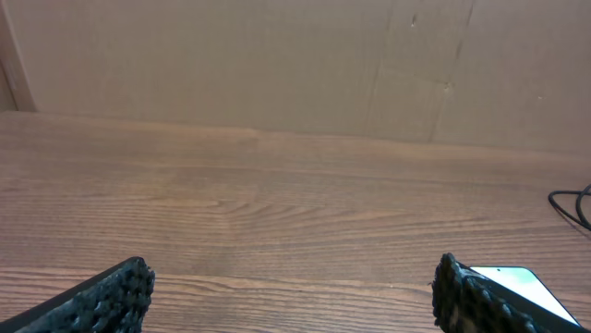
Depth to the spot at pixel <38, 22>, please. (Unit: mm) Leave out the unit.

522

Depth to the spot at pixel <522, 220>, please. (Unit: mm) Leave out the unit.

419

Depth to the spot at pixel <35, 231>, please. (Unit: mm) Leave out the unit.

325

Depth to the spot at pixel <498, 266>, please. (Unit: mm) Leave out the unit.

338

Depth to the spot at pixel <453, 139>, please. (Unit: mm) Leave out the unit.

639

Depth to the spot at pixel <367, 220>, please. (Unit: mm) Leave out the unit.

392

